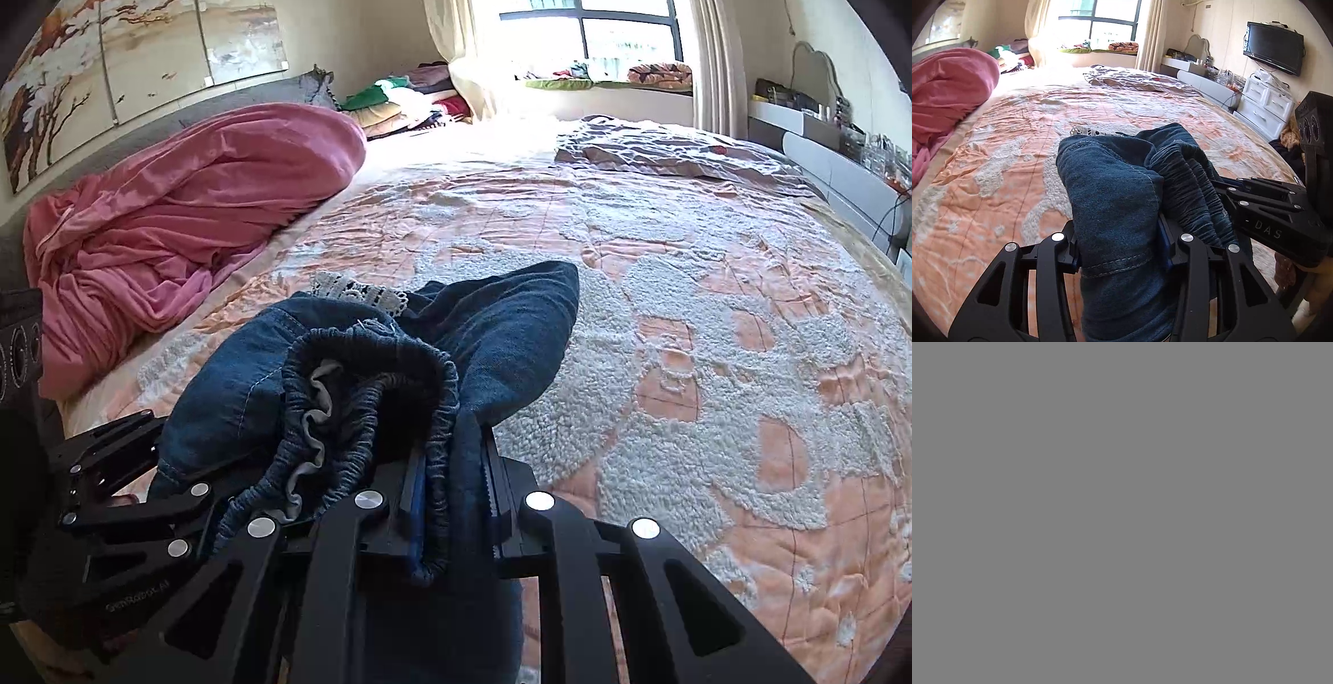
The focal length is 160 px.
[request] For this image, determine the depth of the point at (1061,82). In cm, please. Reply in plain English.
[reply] The distance from the camera to the point at (1061,82) is 76.3 centimetres.
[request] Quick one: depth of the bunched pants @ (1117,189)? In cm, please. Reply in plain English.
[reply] The depth of the bunched pants @ (1117,189) is 9.8 centimetres.
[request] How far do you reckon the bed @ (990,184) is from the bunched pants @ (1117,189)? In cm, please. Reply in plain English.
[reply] The vector from the bed @ (990,184) to the bunched pants @ (1117,189) has a length of 24.0 centimetres.
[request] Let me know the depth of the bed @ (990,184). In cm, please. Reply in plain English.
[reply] The distance from the camera to the bed @ (990,184) is 20.3 centimetres.
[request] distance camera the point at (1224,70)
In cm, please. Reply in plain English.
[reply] The z-distance from the camera to the point at (1224,70) is 156.8 centimetres.
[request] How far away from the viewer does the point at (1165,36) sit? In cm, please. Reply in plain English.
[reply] The distance from the camera to the point at (1165,36) is 204.0 centimetres.
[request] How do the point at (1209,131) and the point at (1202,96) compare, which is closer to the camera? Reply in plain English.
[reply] Looking at the point at (1209,131) and the point at (1202,96), the camera sits closer to the point at (1209,131).
